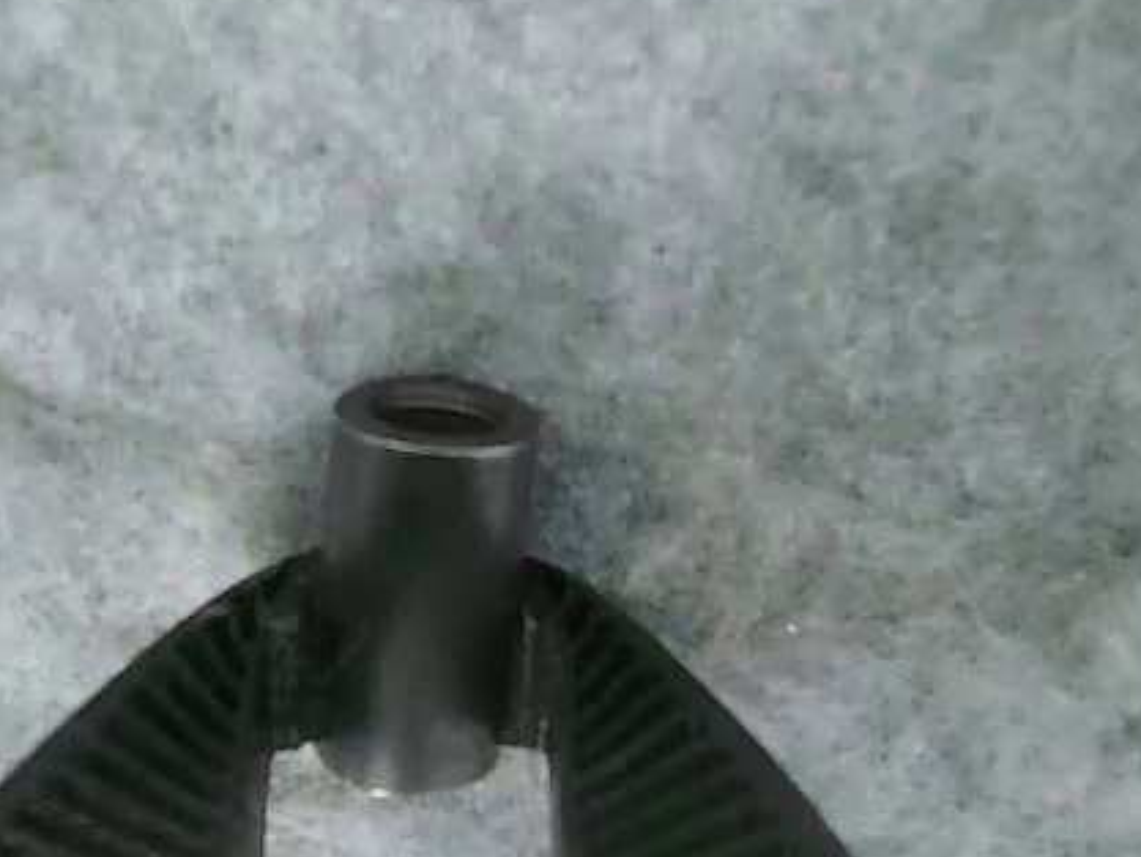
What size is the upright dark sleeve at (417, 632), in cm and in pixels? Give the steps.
True size ≈ 3.9 cm
Opposite edges: (405, 792), (438, 377)
Size in pixels = √((438 - 405)² + (792 - 377)²) = 416 px
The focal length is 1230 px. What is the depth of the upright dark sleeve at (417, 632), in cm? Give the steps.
Distance = focal length · true size / size in pixels = 1230 · 3.9 / 416 = 11.5 cm
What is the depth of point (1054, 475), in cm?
12.2
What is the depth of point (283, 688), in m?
0.112
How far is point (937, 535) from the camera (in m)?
0.125
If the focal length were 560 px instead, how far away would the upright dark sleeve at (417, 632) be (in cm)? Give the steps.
Distance = focal length · true size / size in pixels = 560 · 3.9 / 416 = 5.2 cm
